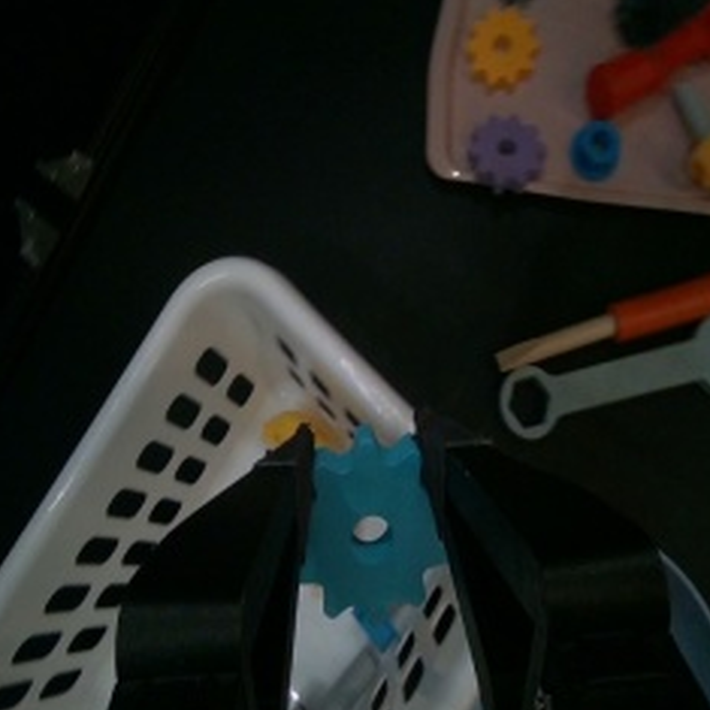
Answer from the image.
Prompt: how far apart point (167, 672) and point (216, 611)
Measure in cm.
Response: 0.9 cm

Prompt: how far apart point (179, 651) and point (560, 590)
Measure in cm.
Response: 5.7 cm

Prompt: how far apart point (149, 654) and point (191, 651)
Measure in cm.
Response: 0.6 cm

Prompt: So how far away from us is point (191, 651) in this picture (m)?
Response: 0.069 m

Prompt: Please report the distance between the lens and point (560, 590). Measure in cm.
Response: 7.1 cm

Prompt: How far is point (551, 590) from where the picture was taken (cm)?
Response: 7.0 cm

